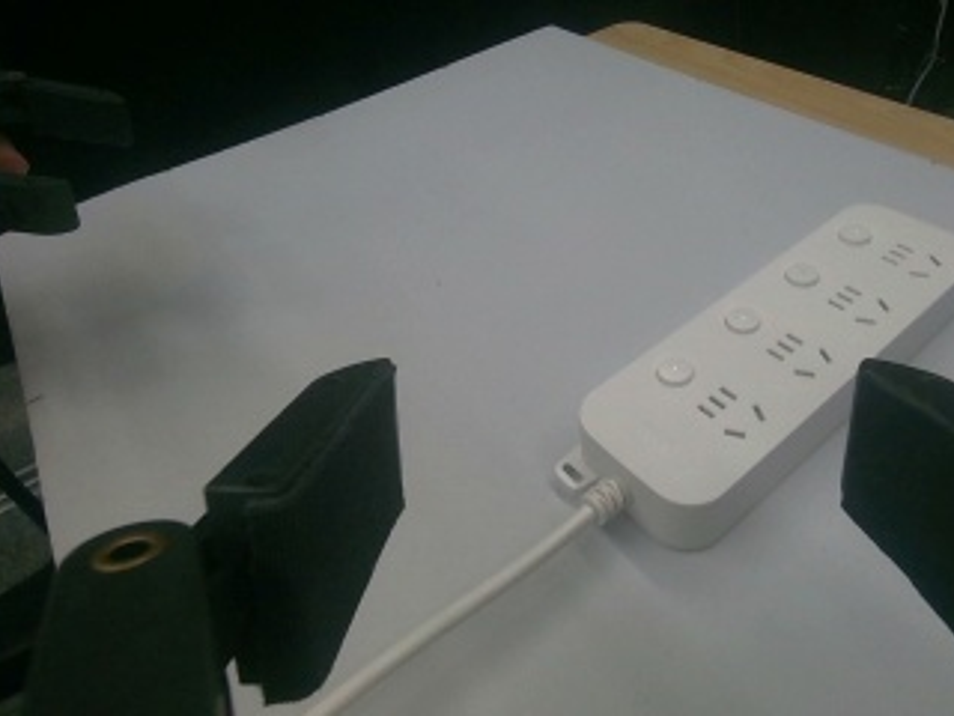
Q1. Compared with the spot now at the image centre, does the power strip slip out of the picture later or earlier when the camera turns left?
A1. Earlier.

Q2. Suppose the power strip gets bumped rightward in the photo. Does that move it toward the centre?
A2. No.

Q3. Turning the photo upside down by flipping it top to bottom, on which side would the round white button at pixel (675,371) appear, left or right?
A3. Right.

